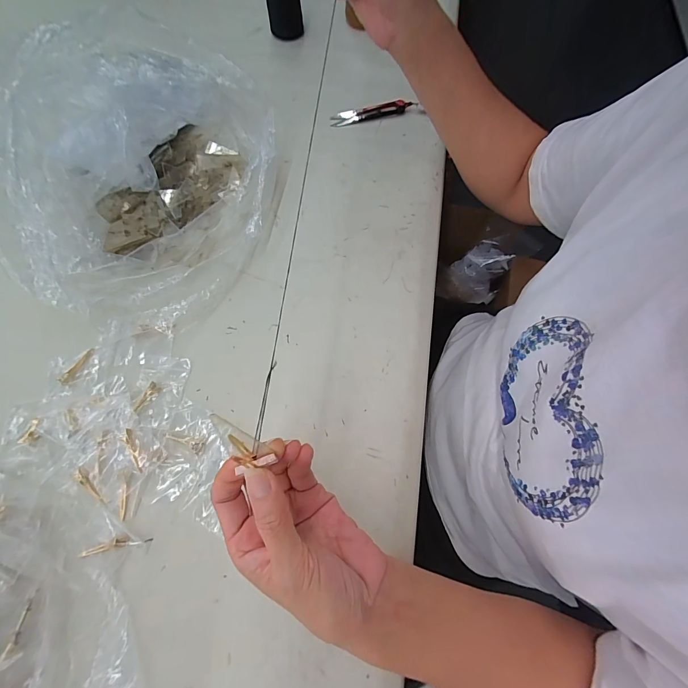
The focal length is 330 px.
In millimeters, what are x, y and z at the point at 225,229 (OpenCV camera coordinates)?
(-141, -137, 389)

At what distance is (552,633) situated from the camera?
24.4 cm

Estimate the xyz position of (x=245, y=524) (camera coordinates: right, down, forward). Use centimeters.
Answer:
(-6.3, 11.6, 21.0)

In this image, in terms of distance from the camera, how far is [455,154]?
37.8 cm

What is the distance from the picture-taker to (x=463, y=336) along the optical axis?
46.1 centimetres

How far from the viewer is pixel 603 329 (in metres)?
0.216

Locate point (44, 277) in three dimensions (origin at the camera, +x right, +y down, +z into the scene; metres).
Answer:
(-0.280, -0.062, 0.306)

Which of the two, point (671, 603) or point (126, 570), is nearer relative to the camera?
point (671, 603)

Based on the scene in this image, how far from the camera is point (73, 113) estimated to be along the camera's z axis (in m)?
0.369

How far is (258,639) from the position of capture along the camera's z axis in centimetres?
25.9

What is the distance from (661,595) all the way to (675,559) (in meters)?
0.021

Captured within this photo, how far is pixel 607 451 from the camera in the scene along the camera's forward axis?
0.194 metres

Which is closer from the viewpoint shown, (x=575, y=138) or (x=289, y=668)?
(x=289, y=668)

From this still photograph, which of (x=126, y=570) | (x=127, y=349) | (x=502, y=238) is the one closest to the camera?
(x=126, y=570)

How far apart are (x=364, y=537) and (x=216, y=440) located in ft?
0.538

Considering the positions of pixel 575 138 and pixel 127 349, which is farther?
pixel 127 349

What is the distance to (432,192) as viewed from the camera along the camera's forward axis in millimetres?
416

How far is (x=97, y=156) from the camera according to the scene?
36.9 centimetres

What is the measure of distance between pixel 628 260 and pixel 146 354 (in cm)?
41.6

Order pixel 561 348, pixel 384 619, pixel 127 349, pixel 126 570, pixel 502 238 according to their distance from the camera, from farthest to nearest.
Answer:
pixel 502 238 > pixel 127 349 > pixel 126 570 > pixel 561 348 > pixel 384 619

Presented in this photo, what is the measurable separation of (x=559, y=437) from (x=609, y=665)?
0.457 ft

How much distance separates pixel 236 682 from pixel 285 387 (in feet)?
0.758

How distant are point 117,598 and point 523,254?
1.169 metres
